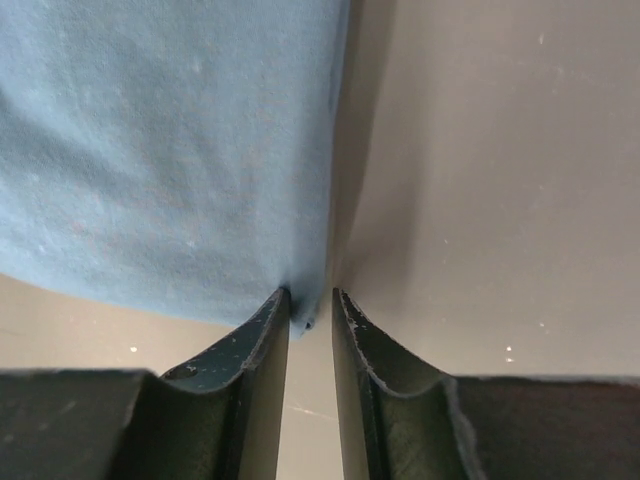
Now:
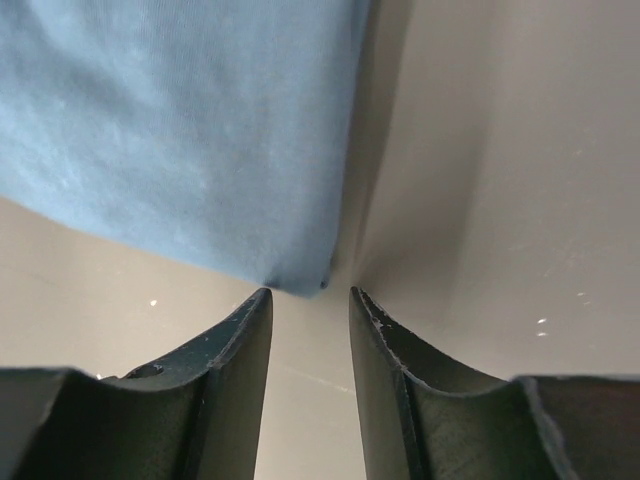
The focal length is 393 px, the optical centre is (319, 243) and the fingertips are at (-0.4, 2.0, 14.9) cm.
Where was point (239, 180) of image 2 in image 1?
[228, 238]
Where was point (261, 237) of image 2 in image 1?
[256, 282]
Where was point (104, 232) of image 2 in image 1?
[87, 294]
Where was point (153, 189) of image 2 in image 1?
[141, 252]
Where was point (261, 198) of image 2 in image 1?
[251, 252]
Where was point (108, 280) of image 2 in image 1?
[83, 331]
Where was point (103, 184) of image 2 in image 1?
[86, 250]
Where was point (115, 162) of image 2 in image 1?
[99, 230]
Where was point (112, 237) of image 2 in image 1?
[96, 298]
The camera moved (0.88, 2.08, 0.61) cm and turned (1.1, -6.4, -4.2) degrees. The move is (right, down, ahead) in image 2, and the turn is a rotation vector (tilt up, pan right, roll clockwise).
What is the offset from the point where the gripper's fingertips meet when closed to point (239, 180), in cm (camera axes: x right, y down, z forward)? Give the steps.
Match in image 1: (228, 238)
Lens distortion: small
Without the rotation = (228, 238) rotated by (-1.1, 6.4, 4.2) degrees = (274, 241)
Shift in y = 241 - 180 = 61 px
Pixels from centre = 241 - 243 = -2 px
Depth = (focal length × move down - pixels from centre × move ahead) / shift = (393 × 2.08 - (-2) × 0.61) / 61 = (817.44 - (-1.22)) / 61 = 818.66 / 61 = 13.4 cm
Right of the camera = (x - centre x) × depth / focal length = (239 - 319) × 13.4 / 393 = -2.7 cm
Down from the camera = (y - centre y) × depth / focal length = (180 - 243) × 13.4 / 393 = -2.1 cm
From the fingertips = (right, down, depth) - fingertips = (-2.7, -2.1, 13.4) - (-0.4, 2.0, 14.9) = (-2.3, -4.1, -1.5) cm
Would the fingertips close on that exact spot? no
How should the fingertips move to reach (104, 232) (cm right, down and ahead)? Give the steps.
Match in image 1: (87, 294)
Lens distortion: small
Without the rotation = (87, 294) rotated by (-1.1, 6.4, 4.2) degrees = (139, 284)
Shift in y = 284 - 232 = 52 px
Pixels from centre = 284 - 243 = 41 px
Depth = (focal length × move down - pixels from centre × move ahead) / shift = (393 × 2.08 - 41 × 0.61) / 52 = (817.44 - 25.01) / 52 = 792.43 / 52 = 15.2 cm
Right of the camera = (x - centre x) × depth / focal length = (104 - 319) × 15.2 / 393 = -8.3 cm
Down from the camera = (y - centre y) × depth / focal length = (232 - 243) × 15.2 / 393 = -0.4 cm
From the fingertips = (right, down, depth) - fingertips = (-8.3, -0.4, 15.2) - (-0.4, 2.0, 14.9) = (-7.9, -2.4, 0.3) cm
Would the fingertips close on that exact spot? no
